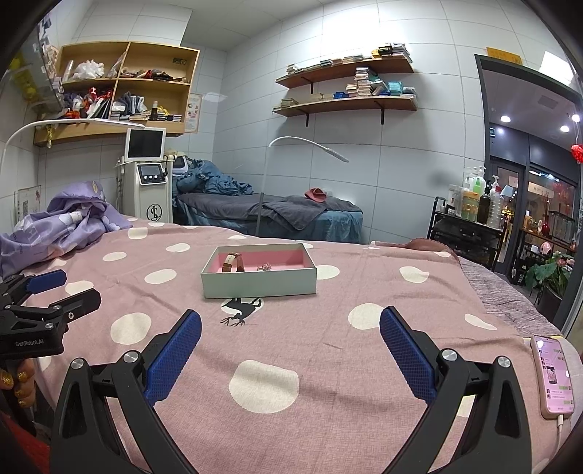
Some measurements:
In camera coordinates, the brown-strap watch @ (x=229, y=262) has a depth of 16.0 inches.
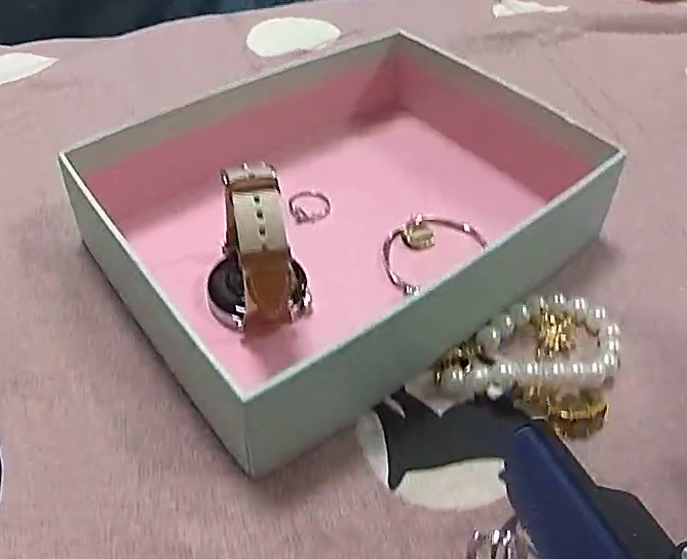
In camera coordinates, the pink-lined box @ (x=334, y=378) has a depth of 7.4 inches.
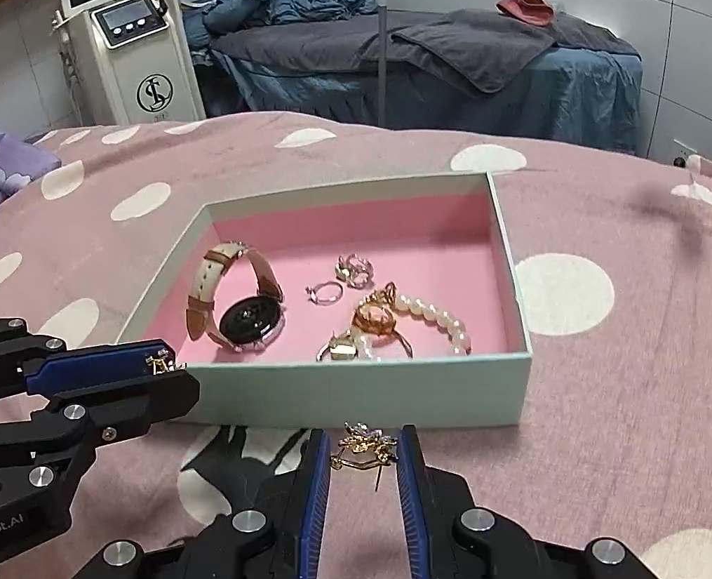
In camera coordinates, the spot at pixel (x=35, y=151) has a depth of 20.8 inches.
